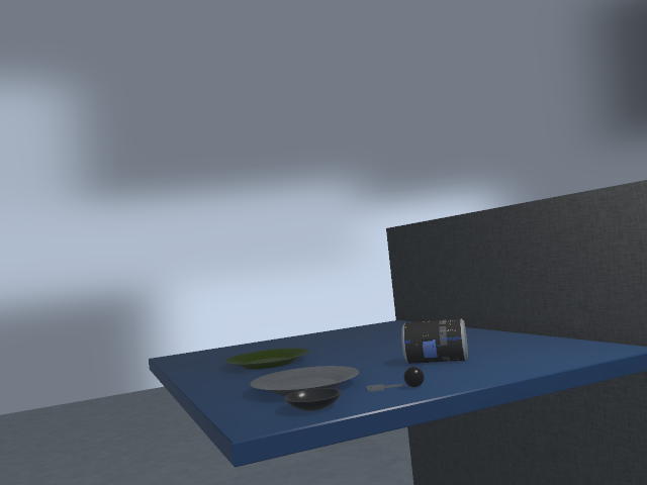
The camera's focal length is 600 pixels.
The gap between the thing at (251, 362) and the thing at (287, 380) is 11 centimeters.
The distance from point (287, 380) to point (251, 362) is 27 centimeters.
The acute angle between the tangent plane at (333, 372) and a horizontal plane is 20 deg.
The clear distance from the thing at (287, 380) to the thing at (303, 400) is 1 centimeter.
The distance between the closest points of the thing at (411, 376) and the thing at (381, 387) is 1 centimeter.
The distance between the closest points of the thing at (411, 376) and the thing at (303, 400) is 11 centimeters.
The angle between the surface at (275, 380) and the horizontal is 20 deg.
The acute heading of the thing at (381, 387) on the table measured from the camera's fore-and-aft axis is 90 deg.
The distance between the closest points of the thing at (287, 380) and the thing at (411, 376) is 8 centimeters.
